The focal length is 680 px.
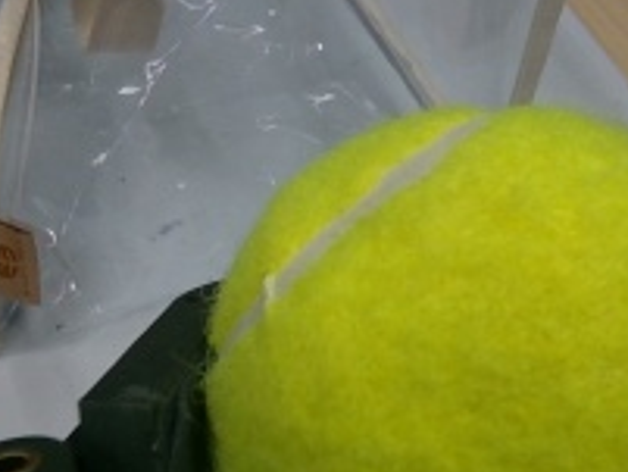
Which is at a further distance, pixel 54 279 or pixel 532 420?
pixel 54 279

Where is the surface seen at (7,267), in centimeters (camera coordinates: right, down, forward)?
(-11.4, 1.3, 27.7)

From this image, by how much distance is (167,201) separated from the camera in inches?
13.20

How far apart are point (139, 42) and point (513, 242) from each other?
26.8cm

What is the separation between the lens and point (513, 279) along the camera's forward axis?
0.058 metres

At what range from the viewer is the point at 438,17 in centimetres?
40.6

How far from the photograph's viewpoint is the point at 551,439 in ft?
0.182

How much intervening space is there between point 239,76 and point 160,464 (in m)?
0.333

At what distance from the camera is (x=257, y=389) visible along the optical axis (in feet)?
0.222

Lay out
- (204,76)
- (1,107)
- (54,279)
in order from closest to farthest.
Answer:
(1,107), (54,279), (204,76)

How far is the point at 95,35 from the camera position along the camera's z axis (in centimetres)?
29.9

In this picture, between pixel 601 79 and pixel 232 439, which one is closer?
pixel 232 439

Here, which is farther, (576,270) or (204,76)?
(204,76)

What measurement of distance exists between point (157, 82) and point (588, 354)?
34.9cm

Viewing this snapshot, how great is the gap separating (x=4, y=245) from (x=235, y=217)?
0.098m

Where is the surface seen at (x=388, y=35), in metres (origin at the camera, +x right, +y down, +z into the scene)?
(0.045, -0.115, 0.399)

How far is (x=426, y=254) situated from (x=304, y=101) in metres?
0.322

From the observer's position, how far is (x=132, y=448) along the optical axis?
0.069 m

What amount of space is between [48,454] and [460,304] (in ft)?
0.139

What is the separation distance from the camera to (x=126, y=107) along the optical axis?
367 mm

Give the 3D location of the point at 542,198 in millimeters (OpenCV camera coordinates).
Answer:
(21, -4, 62)

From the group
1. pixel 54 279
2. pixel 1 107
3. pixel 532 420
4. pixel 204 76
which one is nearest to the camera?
pixel 532 420

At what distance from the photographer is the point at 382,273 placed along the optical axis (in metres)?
0.063
